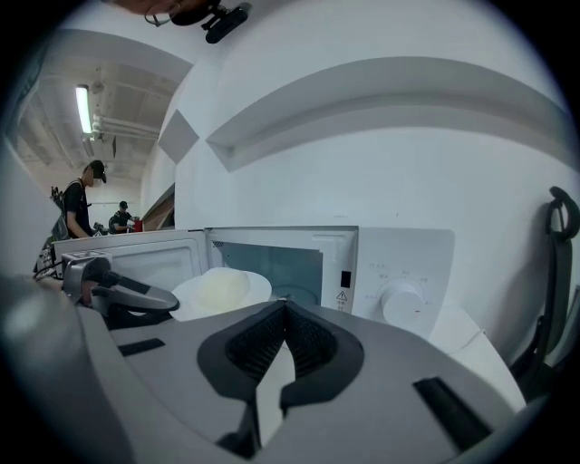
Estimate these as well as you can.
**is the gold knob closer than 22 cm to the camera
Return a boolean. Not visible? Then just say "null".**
null

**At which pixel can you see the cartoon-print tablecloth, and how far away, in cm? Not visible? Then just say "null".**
null

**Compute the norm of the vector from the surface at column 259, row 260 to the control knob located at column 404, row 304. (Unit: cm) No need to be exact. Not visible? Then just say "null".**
47 cm

